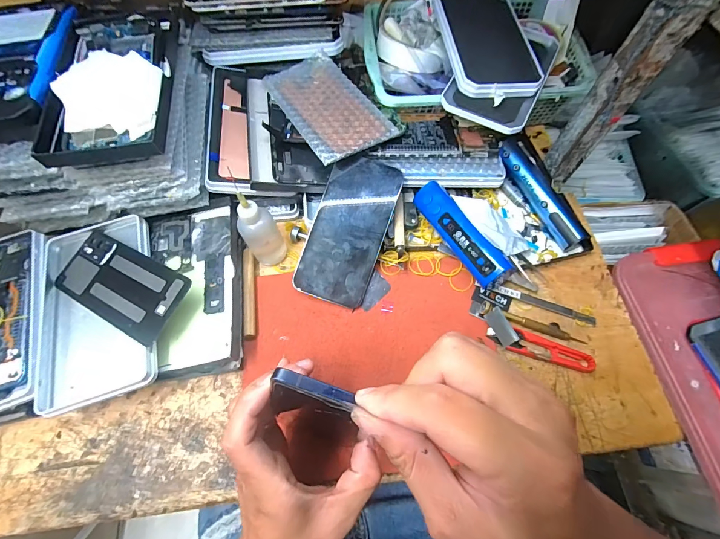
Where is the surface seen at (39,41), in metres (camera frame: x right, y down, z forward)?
(-0.299, -0.213, 0.322)

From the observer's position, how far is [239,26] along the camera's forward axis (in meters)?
0.411

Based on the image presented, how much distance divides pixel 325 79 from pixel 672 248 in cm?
47.1

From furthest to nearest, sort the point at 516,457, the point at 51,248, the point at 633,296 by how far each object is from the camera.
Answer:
the point at 633,296 > the point at 51,248 > the point at 516,457

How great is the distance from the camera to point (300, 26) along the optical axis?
41.3 centimetres

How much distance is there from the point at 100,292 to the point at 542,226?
481 millimetres

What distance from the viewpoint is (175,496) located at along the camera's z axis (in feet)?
0.999

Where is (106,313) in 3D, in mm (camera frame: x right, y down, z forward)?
(-244, 42, 334)

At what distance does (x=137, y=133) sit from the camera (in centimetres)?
29.3

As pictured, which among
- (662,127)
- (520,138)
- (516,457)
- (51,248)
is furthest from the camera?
(662,127)

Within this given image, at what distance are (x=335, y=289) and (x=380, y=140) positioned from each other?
166 mm

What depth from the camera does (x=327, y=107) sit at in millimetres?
393

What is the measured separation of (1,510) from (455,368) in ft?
1.358

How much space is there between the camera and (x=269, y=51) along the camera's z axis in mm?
425

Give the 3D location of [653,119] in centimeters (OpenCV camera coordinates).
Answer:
(50.2, -25.7, 59.2)

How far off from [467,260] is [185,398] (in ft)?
1.023

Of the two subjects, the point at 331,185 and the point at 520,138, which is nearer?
the point at 331,185

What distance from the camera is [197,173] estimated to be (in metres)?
0.349

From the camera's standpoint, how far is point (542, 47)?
421mm

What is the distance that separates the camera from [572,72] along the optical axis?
43.0cm

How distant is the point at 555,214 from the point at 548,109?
0.529 ft

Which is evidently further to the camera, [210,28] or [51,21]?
[210,28]
